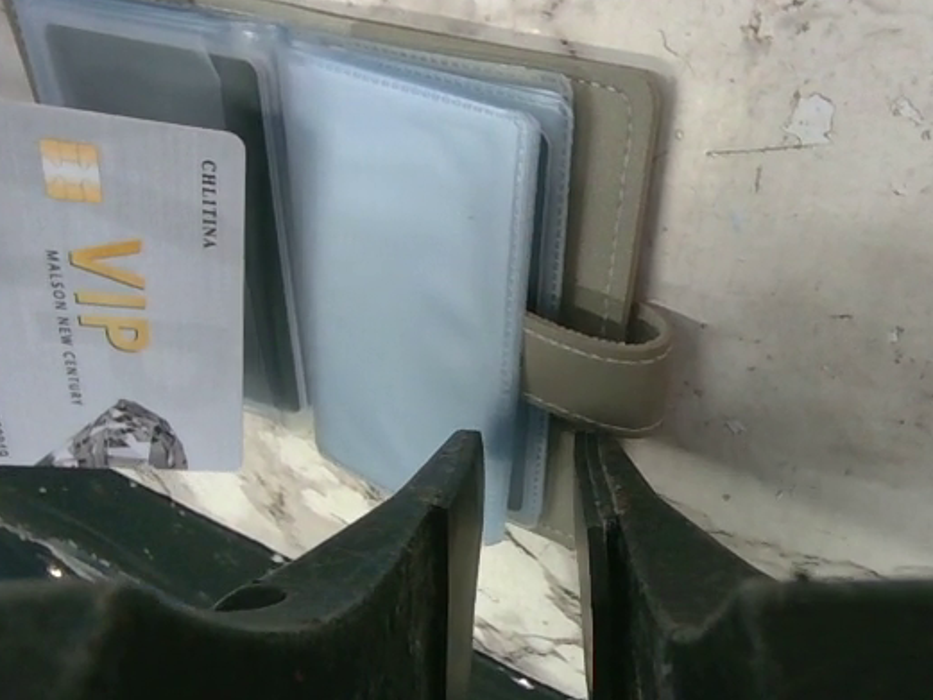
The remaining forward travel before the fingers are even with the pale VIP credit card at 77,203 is 0.027 meters.
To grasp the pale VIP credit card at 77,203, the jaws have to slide left.
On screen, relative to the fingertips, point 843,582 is lower.
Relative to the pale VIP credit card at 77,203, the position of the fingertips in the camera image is lower.
